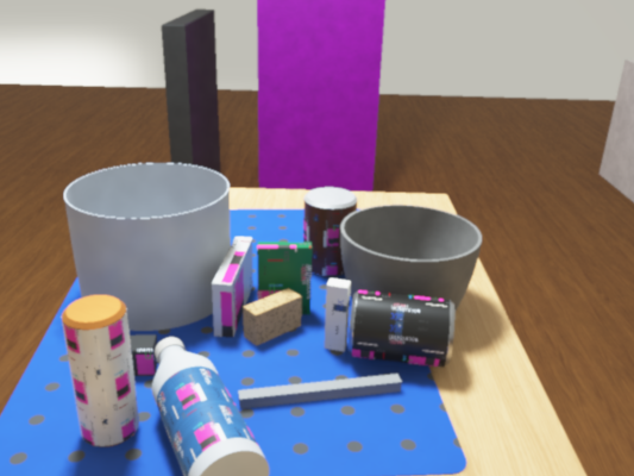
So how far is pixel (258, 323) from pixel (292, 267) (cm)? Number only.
9
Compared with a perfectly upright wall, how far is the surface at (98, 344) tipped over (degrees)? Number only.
0
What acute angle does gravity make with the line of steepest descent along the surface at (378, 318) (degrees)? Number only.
45
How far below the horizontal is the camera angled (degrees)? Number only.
25
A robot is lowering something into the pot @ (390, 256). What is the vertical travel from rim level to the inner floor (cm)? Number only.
9
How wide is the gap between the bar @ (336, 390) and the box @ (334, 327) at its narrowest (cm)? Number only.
6
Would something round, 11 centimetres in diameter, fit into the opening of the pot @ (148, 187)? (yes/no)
Yes
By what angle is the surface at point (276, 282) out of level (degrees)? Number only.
90
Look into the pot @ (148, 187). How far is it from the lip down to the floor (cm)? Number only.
14
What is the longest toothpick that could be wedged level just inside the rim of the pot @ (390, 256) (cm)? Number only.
17
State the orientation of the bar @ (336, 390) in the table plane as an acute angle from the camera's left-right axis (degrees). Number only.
12
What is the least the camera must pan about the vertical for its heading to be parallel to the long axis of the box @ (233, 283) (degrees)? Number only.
5
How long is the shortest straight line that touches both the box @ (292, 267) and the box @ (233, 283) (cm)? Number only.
2
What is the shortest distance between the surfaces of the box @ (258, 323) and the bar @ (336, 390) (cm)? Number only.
9
